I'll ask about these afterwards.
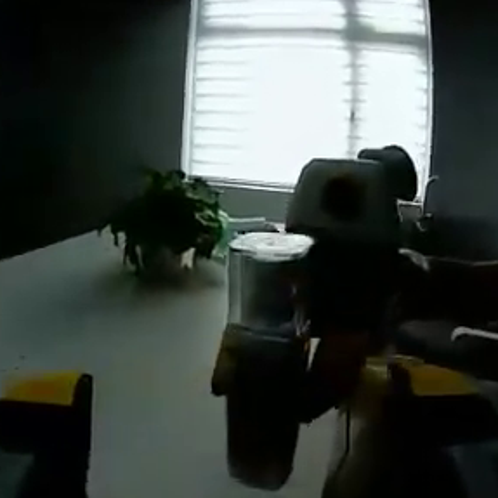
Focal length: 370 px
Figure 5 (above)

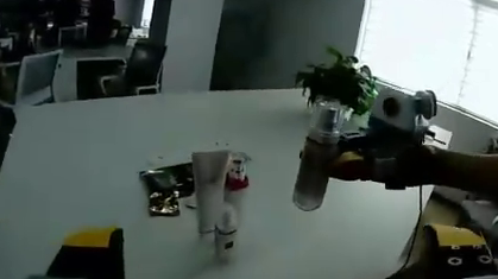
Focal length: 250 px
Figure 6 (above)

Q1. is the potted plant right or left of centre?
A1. Right.

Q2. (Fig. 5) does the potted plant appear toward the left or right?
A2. Left.

